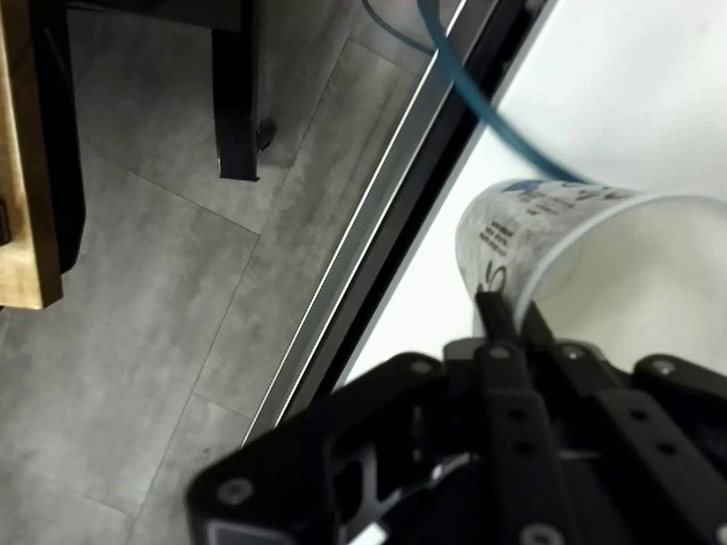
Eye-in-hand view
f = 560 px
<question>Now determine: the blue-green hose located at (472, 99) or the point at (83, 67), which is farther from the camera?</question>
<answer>the point at (83, 67)</answer>
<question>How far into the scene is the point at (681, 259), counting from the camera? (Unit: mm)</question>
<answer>191 millimetres</answer>
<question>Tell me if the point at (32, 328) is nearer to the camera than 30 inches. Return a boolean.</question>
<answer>false</answer>
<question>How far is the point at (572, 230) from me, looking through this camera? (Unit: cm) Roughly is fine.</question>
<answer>16 centimetres</answer>
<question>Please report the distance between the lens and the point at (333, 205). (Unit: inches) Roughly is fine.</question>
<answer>48 inches</answer>
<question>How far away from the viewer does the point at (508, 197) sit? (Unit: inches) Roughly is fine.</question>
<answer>9 inches</answer>
